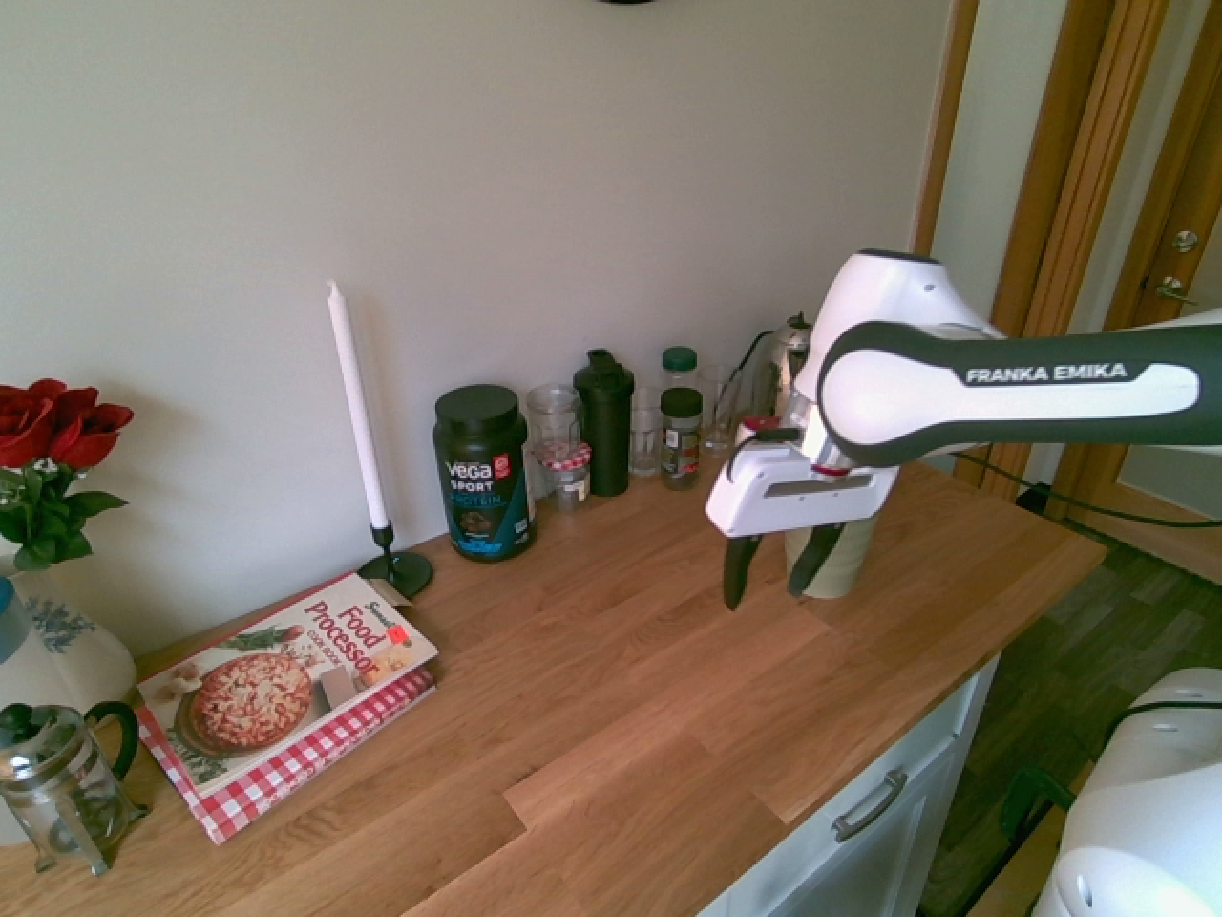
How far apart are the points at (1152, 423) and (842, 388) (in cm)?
17.2
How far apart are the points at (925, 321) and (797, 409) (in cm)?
12.4
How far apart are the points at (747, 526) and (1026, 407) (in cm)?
26.6
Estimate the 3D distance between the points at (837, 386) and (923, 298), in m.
0.129
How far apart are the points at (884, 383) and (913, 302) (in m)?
0.128
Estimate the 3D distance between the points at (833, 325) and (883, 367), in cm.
13.2
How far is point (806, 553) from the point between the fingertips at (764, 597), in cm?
6.1
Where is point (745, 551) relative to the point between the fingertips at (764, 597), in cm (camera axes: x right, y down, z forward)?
-3.1, -5.4, -6.9
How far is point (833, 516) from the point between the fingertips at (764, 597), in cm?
11.0
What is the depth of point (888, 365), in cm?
49.0
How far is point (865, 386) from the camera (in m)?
0.498
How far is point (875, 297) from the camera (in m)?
0.589
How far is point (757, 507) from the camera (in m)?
0.654
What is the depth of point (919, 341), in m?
0.484
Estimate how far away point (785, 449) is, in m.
0.656
